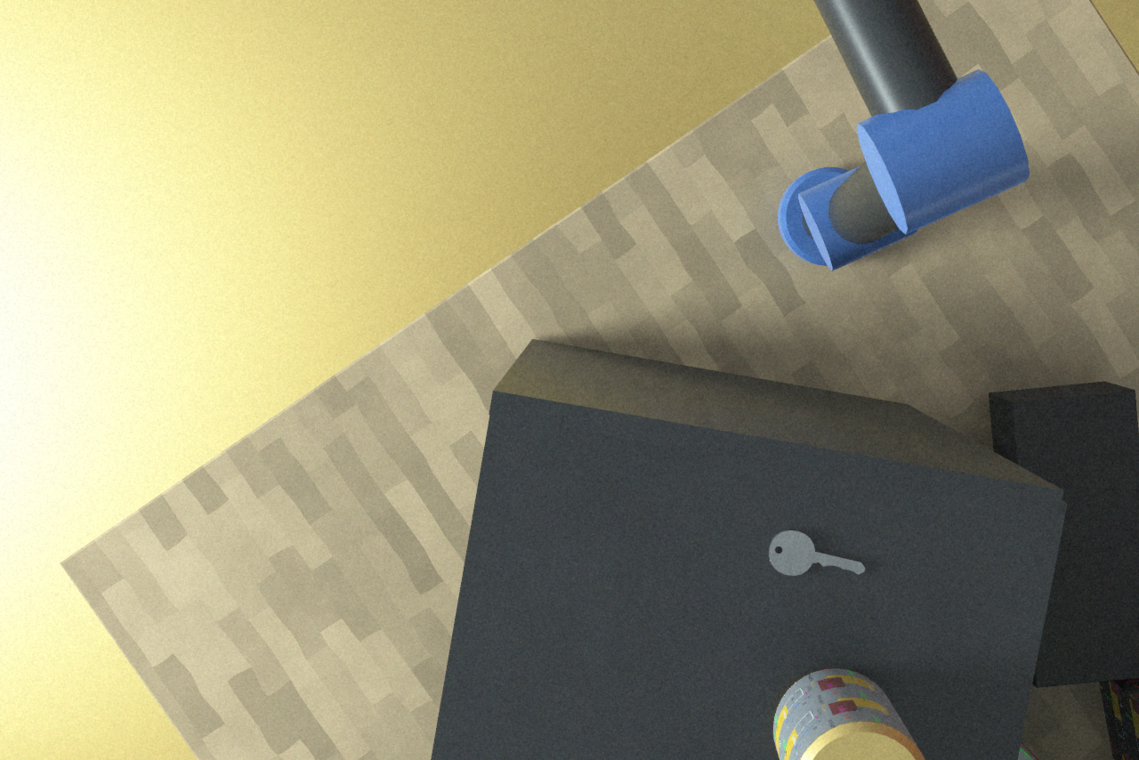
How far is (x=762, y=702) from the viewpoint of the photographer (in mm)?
1038

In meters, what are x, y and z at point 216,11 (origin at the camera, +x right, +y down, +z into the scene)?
(-0.434, -0.454, 2.373)

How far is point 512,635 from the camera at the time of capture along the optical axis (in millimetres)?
1039

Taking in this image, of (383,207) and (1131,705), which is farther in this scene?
(383,207)

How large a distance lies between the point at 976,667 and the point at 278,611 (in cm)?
71.5

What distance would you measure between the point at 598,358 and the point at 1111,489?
404 millimetres

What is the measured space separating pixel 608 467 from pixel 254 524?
0.619 meters

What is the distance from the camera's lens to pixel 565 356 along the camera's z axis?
55.69 inches

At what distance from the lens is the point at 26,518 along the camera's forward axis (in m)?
2.424

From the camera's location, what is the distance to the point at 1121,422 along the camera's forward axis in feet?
4.809

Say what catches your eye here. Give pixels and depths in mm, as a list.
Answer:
- key (803,554): 1029 mm

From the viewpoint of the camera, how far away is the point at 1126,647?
147.8 centimetres

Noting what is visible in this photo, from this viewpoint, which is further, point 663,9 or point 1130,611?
point 663,9

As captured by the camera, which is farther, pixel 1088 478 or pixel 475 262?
pixel 475 262

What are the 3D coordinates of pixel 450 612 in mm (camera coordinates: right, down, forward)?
(-97, 191, 1581)

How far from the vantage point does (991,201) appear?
1548mm

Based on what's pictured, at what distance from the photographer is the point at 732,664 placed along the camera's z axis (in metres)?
1.037

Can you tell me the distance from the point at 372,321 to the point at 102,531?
1.418 feet
